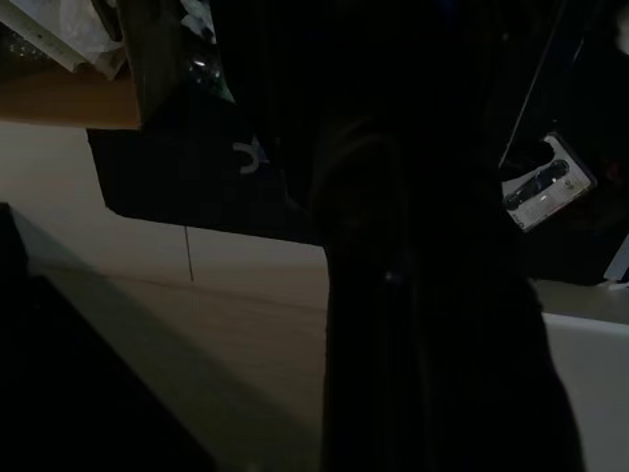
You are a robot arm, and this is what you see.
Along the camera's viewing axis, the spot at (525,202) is 25.7 in out.
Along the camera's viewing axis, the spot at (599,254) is 27.9 in out.
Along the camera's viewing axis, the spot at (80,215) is 30.1 in out.
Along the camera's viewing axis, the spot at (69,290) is 33.5 in out.
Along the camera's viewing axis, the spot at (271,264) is 30.6 in out.
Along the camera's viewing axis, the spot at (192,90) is 24.2 in out.
